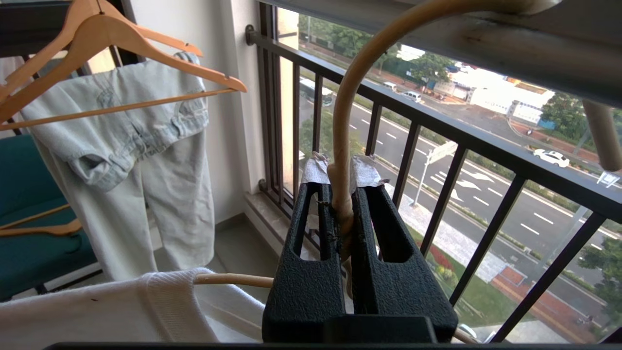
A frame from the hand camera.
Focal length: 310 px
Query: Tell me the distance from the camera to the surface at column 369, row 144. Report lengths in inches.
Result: I'd estimate 31.7 inches.
